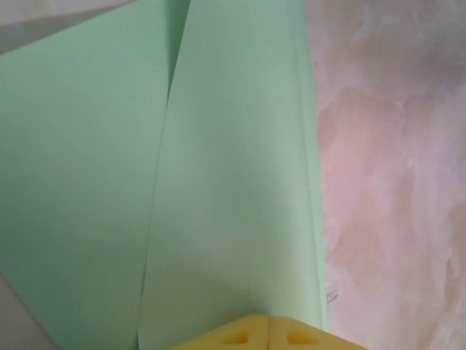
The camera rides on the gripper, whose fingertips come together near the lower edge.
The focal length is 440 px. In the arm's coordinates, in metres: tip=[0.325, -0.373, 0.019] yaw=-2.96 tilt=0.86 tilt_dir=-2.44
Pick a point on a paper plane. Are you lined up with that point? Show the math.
Paper plane: pixel (234, 184)
Where the gripper would land if lowered vertically: (255, 331)
Error right in the image: about -0.007 m
Error up in the image: about 0.033 m
Image right, in the arm's axes = (cos(yaw), sin(yaw)) = (cos(-2.96), sin(-2.96)) = (-0.984, -0.181)
Image up, in the arm's axes = (-sin(yaw), cos(yaw)) = (0.181, -0.984)
Move = error right * image right + error up * image up = -0.007 * (-0.984, -0.181) + 0.033 * (0.181, -0.984) = (0.013, -0.031) m
Target = tip + move = (0.325, -0.373) + (0.013, -0.031) = (0.338, -0.404) m
Length of the move = sqrt(0.013^2 + (-0.031)^2) = 0.034 m
Lined up (within 0.02 m)? 0.034 >= 0.02, so no
